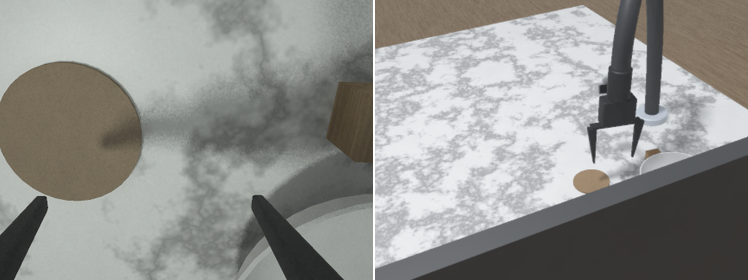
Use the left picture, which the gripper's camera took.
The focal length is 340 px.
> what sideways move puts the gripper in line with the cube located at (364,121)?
10.1 centimeters to the right
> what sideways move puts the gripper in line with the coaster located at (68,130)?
4.8 centimeters to the left
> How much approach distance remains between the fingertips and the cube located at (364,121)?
2.3 centimeters
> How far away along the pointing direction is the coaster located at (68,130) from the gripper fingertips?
5.9 centimeters
